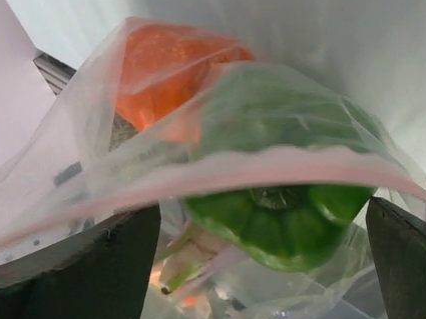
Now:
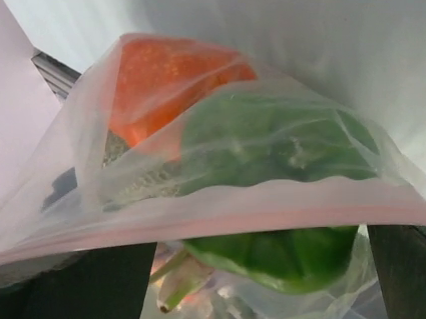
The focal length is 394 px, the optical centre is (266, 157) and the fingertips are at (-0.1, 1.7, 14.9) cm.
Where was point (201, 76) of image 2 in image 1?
[205, 57]
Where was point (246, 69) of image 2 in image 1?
[246, 52]
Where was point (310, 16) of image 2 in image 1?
[308, 7]
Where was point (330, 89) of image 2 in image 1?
[327, 79]
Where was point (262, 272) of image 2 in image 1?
[256, 246]
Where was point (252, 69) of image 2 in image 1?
[252, 53]
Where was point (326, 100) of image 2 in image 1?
[323, 89]
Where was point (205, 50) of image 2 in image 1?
[209, 36]
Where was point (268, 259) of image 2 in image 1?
[263, 235]
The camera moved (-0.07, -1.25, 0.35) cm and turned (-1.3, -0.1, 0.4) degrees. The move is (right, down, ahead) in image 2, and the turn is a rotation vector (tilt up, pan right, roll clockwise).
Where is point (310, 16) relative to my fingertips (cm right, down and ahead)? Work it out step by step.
Match in image 1: (308, 7)
Lens distortion: small
Without the rotation = (308, 7) rotated by (1.3, 0.1, -0.4) degrees = (308, -4)
Disparity in y = -4 - 16 = -20 px
Pixels from centre = -4 - 157 = -161 px
Depth = (focal length * move down - pixels from centre * move ahead) / disparity = (394 * (-1.25) - (-161) * 0.35) / (-20) = (-492.5 - (-56.35)) / (-20) = -436.15 / (-20) = 21.8 cm
Right of the camera = (x - centre x) * depth / focal length = (310 - 266) * 21.8 / 394 = 2.4 cm
Down from the camera = (y - centre y) * depth / focal length = (16 - 157) * 21.8 / 394 = -7.8 cm
Offset = (right, down, depth) - fingertips = (2.4, -7.8, 21.8) - (-0.1, 1.7, 14.9) = (2.5, -9.5, 6.9) cm
Would closing now pinch that exact spot? no
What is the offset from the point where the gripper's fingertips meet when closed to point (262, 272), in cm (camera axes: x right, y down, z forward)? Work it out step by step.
Match in image 1: (256, 246)
Lens distortion: small
Without the rotation = (256, 246) rotated by (1.3, 0.1, -0.4) degrees = (257, 237)
Disparity in y = 237 - 272 = -35 px
Pixels from centre = 237 - 157 = 80 px
Depth = (focal length * move down - pixels from centre * move ahead) / disparity = (394 * (-1.25) - 80 * 0.35) / (-35) = (-492.5 - 28) / (-35) = -520.5 / (-35) = 14.9 cm
Right of the camera = (x - centre x) * depth / focal length = (262 - 266) * 14.9 / 394 = -0.2 cm
Down from the camera = (y - centre y) * depth / focal length = (272 - 157) * 14.9 / 394 = 4.3 cm
Offset = (right, down, depth) - fingertips = (-0.2, 4.3, 14.9) - (-0.1, 1.7, 14.9) = (-0.1, 2.6, 0.0) cm
Would closing now pinch that exact spot? maybe
